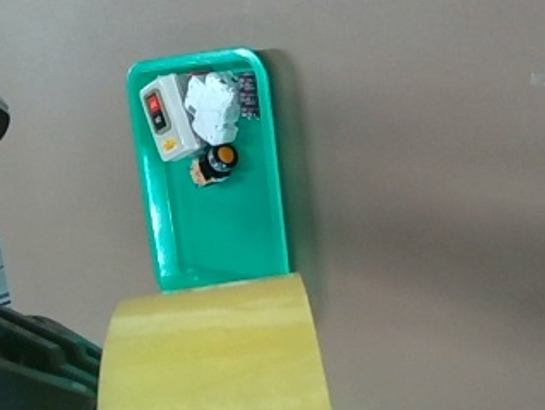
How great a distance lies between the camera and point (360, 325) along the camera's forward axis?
761mm

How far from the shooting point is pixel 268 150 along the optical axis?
0.771 metres

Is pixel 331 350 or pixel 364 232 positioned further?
pixel 331 350

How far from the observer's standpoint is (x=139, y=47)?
0.926 metres

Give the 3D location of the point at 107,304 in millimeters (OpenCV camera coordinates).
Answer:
(-287, 173, 1158)

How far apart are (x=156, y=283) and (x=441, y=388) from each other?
1.626ft

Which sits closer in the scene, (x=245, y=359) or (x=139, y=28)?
(x=245, y=359)

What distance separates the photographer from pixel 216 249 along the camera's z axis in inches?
35.51

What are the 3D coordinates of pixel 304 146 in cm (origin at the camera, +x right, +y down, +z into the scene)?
(3.7, -6.6, 75.8)

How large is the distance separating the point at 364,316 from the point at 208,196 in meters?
0.269

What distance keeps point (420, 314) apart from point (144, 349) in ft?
1.896

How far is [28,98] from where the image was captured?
1.182m

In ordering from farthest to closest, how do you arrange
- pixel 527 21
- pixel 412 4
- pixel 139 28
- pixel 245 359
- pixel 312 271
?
pixel 139 28
pixel 312 271
pixel 412 4
pixel 527 21
pixel 245 359

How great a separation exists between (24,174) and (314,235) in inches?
28.12

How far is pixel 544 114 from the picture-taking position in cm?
56.0

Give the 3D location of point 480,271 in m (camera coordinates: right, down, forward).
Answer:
(0.202, 0.065, 0.637)

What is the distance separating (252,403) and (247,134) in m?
0.670

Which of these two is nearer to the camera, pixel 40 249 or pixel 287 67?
pixel 287 67

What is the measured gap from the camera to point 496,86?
1.916 ft

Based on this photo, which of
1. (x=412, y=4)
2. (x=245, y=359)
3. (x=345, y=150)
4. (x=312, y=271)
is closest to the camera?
(x=245, y=359)

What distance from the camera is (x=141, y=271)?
105.9cm

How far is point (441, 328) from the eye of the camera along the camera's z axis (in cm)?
68.4

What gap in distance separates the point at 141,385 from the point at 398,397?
25.39 inches
